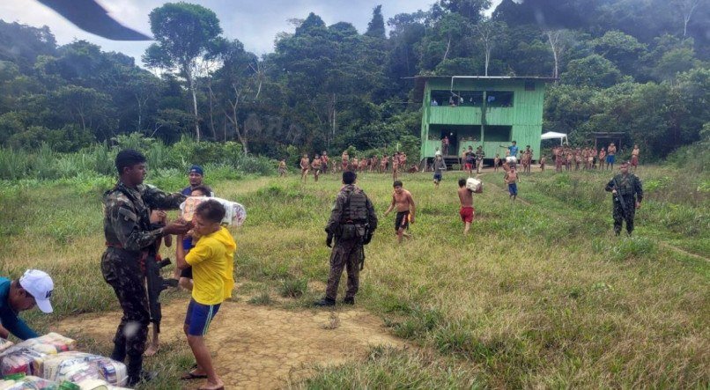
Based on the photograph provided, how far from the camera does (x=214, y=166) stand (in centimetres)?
2466

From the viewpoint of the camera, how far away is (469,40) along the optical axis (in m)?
42.4

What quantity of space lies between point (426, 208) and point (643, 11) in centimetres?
4953

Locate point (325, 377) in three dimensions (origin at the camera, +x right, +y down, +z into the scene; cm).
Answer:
(-21, 133, 339)

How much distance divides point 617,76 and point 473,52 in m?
12.1

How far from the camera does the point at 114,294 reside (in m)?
5.50

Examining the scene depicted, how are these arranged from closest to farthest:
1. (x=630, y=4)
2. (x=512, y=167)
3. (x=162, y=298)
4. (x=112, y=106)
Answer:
(x=162, y=298) → (x=512, y=167) → (x=112, y=106) → (x=630, y=4)

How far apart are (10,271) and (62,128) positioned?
90.5 feet

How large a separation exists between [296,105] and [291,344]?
3317 cm

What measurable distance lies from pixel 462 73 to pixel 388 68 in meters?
10.2

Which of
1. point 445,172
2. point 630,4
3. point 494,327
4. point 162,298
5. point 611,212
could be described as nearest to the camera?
point 494,327

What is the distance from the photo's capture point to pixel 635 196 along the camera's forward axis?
377 inches

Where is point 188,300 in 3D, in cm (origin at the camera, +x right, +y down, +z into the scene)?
(-204, 129, 569)

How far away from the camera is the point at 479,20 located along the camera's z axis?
4716 cm

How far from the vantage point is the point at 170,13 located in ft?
72.0

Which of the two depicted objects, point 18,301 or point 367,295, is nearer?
point 18,301

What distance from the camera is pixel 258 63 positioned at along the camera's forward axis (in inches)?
1470

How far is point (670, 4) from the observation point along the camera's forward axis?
47844 millimetres

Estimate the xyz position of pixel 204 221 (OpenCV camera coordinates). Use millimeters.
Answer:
(-1043, 183, 3232)

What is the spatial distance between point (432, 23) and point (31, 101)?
37.4 m

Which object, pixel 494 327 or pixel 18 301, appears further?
pixel 494 327

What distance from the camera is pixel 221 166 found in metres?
24.8

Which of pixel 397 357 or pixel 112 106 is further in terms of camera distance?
pixel 112 106
